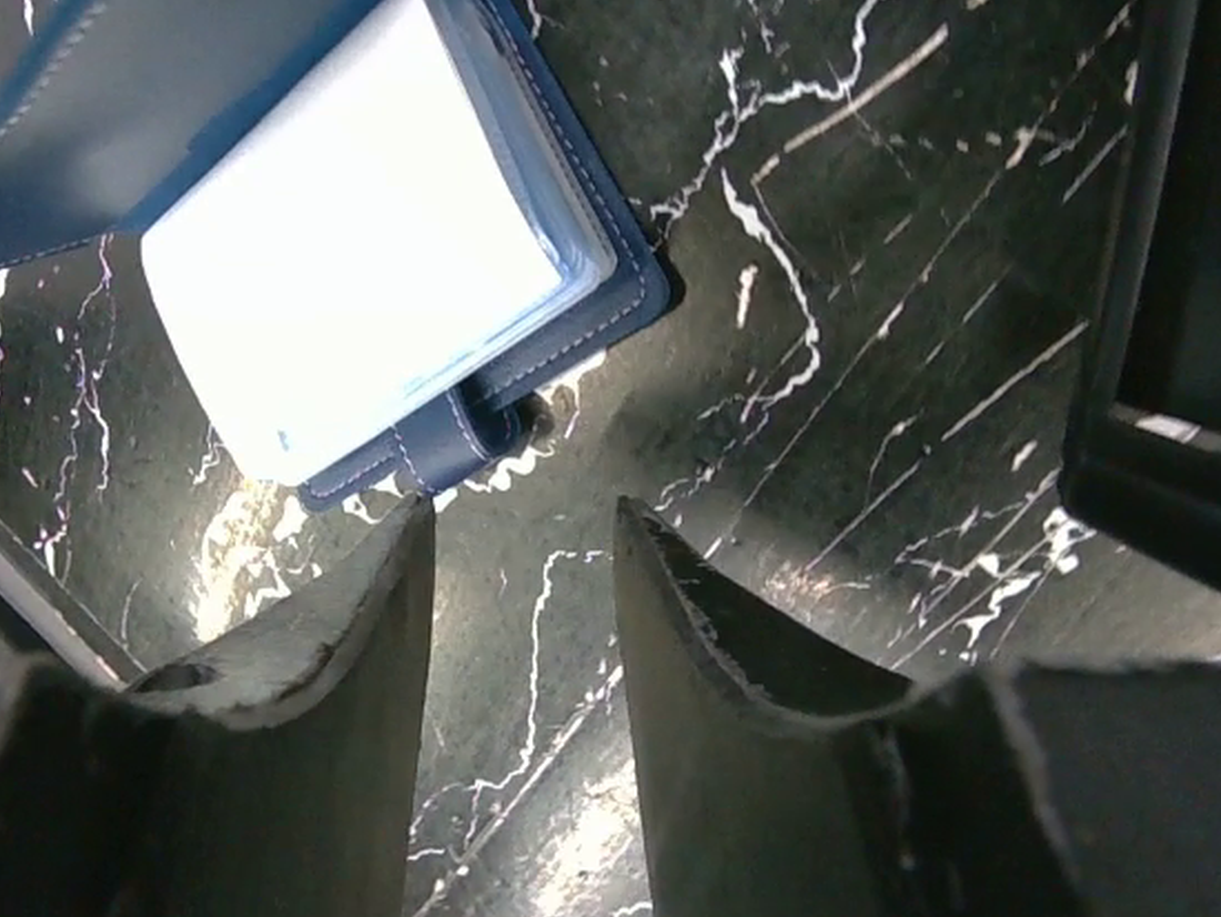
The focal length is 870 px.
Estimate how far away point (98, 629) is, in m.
0.274
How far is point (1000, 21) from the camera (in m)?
0.127
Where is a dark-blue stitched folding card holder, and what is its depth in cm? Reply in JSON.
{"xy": [234, 23], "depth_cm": 12.6}
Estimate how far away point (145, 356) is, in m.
0.233
